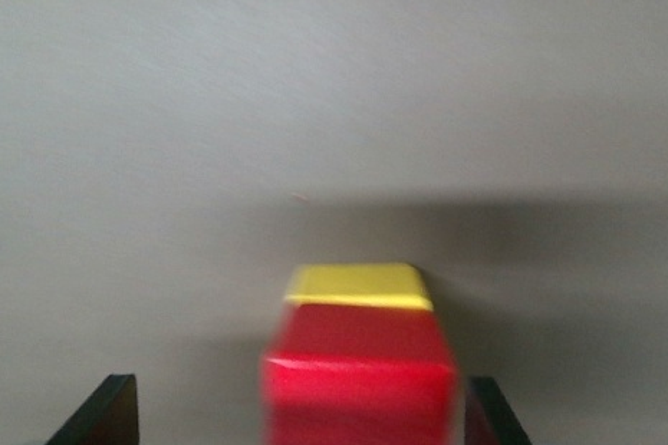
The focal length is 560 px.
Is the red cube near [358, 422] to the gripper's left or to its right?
right
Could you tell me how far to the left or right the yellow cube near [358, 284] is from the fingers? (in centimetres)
1.8 centimetres right
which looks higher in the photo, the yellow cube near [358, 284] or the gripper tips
the yellow cube near [358, 284]
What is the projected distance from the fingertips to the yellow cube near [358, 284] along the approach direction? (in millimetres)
53 millimetres
